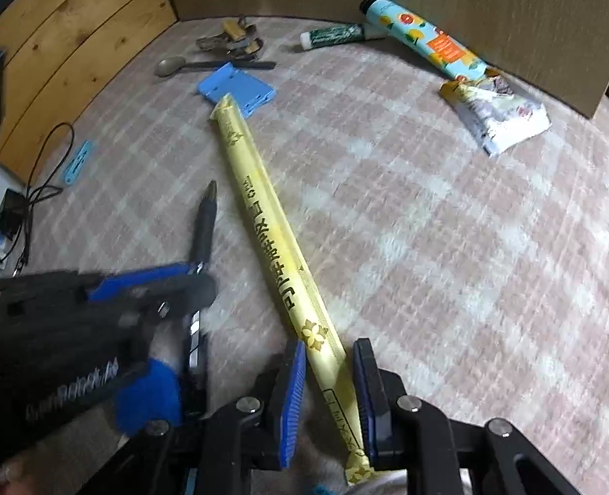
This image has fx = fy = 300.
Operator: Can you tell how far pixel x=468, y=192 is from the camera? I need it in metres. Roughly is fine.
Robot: approx. 0.13 m
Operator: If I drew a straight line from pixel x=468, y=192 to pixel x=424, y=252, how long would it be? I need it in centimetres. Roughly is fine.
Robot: approx. 4 cm
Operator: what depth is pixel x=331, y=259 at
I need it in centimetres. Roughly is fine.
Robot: approx. 14 cm
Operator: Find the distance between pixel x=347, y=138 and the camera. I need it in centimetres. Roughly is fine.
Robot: approx. 16 cm
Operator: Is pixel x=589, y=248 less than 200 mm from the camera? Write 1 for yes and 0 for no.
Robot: 1
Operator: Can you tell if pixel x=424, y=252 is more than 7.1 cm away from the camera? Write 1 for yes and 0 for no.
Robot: 1
